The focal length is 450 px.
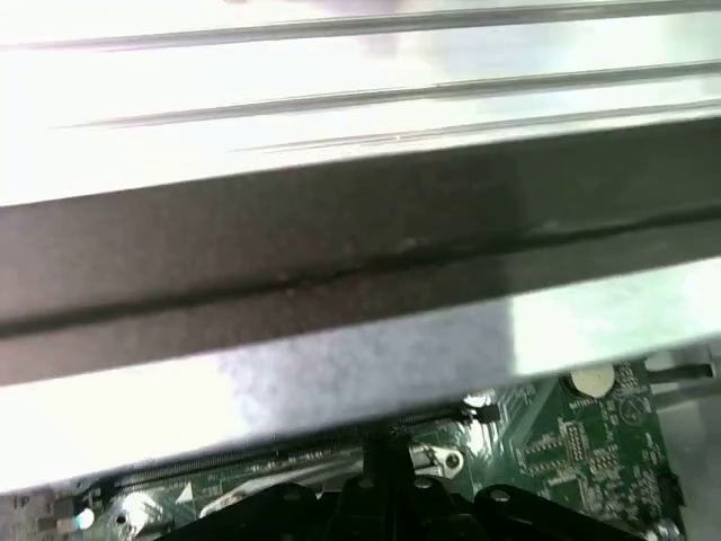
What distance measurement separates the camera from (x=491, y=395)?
17.1 cm

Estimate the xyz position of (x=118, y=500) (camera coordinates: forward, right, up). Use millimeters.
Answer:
(163, -89, -83)

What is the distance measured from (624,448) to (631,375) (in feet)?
0.103

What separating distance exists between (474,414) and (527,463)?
1.42 inches

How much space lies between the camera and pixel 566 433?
7.48 inches

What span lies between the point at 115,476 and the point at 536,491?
0.166 metres

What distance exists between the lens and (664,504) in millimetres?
191

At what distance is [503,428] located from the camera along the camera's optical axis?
0.611 ft

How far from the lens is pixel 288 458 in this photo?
172 millimetres

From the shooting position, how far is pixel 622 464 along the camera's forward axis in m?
0.192

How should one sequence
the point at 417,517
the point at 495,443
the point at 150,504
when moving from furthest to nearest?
the point at 495,443, the point at 150,504, the point at 417,517

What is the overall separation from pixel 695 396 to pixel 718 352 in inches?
1.01

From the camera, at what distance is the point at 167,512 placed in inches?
6.49

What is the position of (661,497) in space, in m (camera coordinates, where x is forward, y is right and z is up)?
(0.192, 0.132, -0.096)

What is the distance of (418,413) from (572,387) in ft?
0.225

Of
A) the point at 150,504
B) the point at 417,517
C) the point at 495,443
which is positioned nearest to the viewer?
the point at 417,517

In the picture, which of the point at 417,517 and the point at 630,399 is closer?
the point at 417,517

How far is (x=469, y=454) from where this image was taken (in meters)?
0.183

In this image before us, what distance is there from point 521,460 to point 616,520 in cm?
5.0

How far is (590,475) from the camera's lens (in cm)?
18.9

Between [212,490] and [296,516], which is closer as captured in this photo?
[296,516]

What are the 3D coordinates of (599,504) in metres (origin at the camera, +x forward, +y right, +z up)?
(0.188, 0.102, -0.097)

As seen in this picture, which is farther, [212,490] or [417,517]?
[212,490]
